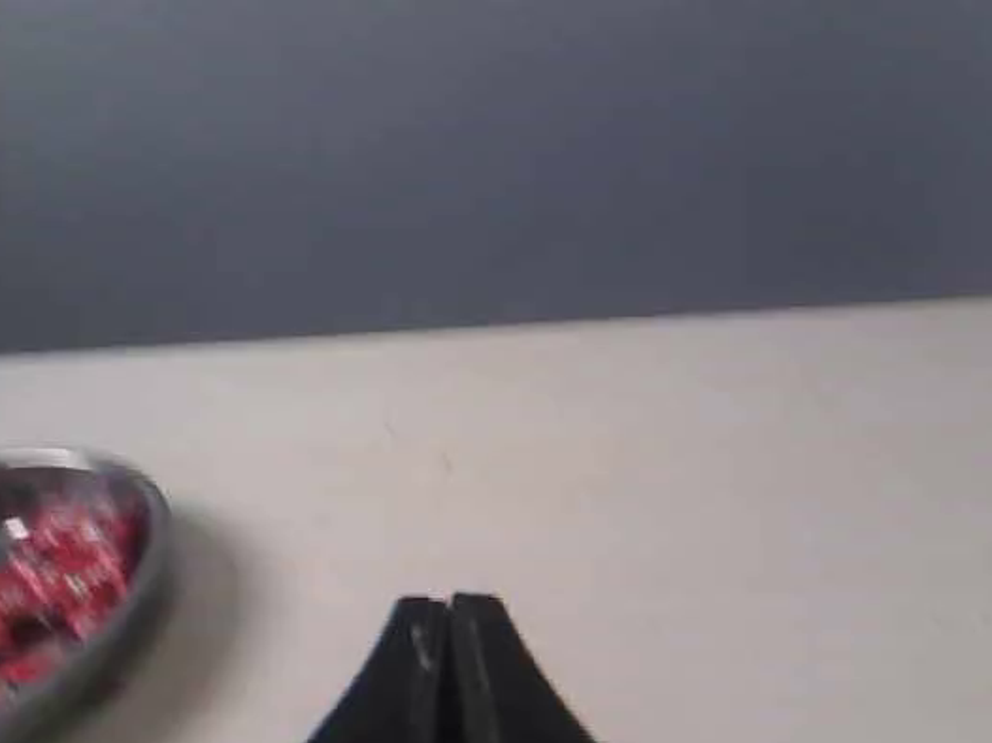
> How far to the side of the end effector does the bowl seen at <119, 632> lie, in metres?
Left: 0.135 metres
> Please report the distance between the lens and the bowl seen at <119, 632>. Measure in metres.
0.386 metres
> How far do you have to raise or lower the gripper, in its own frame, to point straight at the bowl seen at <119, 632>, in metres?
Down: 0.148 metres
